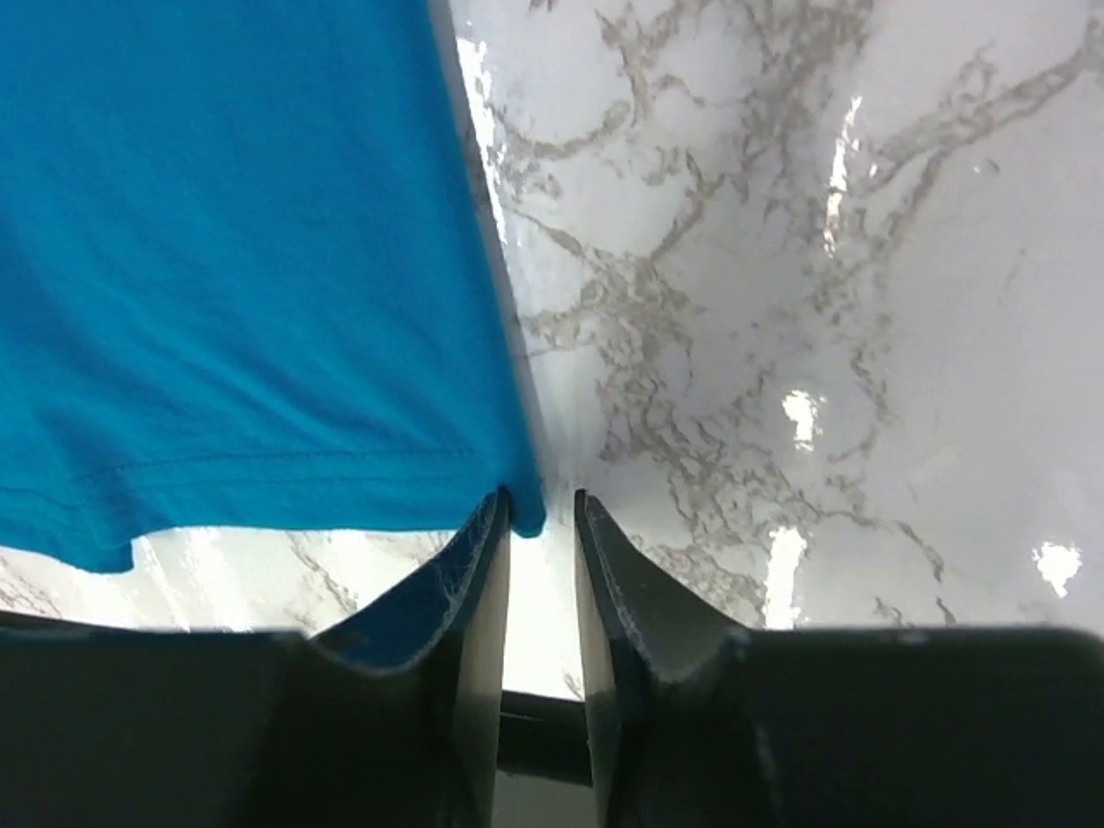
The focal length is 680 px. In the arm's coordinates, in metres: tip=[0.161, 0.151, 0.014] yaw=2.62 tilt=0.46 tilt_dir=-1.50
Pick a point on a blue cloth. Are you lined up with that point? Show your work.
Blue cloth: at (250, 326)
Spot straight below the gripper: (543, 502)
Offset right in the image ~ -0.065 m
Offset up in the image ~ 0.037 m
Image right, in the arm's axes = (cos(yaw), sin(yaw)) = (cos(2.62), sin(2.62)) = (-0.867, 0.498)
Image up, in the arm's axes = (-sin(yaw), cos(yaw)) = (-0.498, -0.867)
Move = offset right * image right + offset up * image up = -0.065 * (-0.867, 0.498) + 0.037 * (-0.498, -0.867) = (0.038, -0.064) m
New position = tip + move = (0.161, 0.151) + (0.038, -0.064) = (0.199, 0.087) m
Length of the move = sqrt(0.038**2 + (-0.064)**2) = 0.074 m
Lined up (within 0.02 m)? 0.074 >= 0.02, so no
